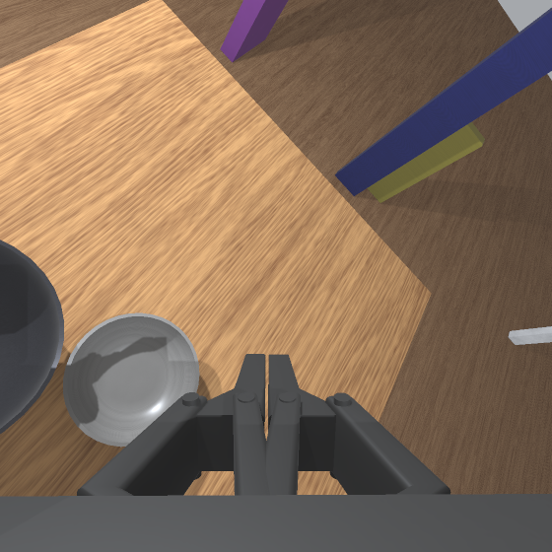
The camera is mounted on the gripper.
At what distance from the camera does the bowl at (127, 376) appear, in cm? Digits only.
33.3
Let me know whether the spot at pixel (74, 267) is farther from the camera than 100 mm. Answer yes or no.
Yes.
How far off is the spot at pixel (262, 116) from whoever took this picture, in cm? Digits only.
49.8
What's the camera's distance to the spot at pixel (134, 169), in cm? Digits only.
38.9
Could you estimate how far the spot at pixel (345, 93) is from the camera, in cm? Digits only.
190.2
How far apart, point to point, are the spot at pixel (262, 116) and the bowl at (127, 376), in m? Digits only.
0.372
